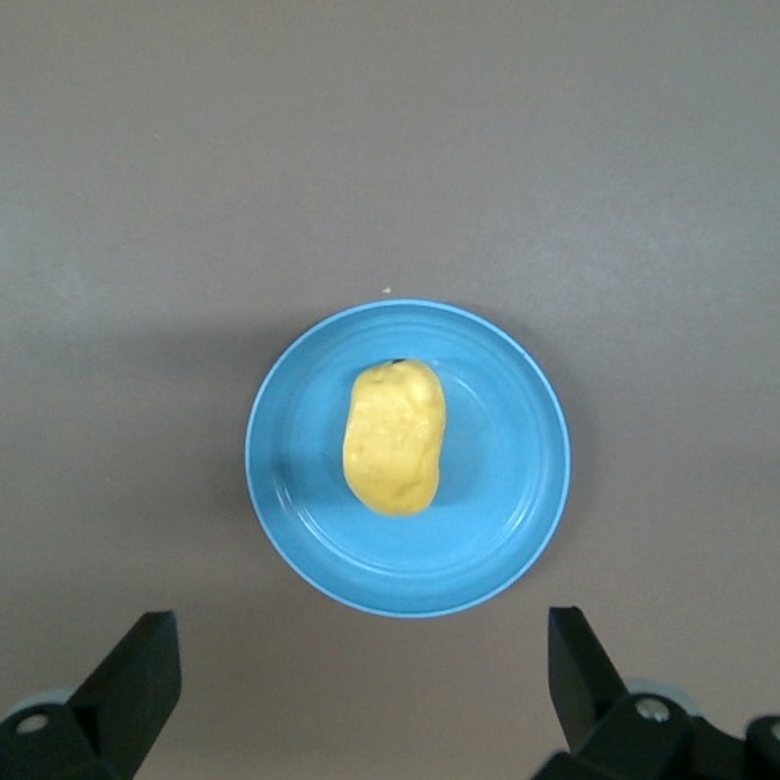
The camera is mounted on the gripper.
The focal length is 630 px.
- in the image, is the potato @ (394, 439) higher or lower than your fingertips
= higher
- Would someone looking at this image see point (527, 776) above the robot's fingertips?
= no
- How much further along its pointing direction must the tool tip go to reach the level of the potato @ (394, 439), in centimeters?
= 18.6
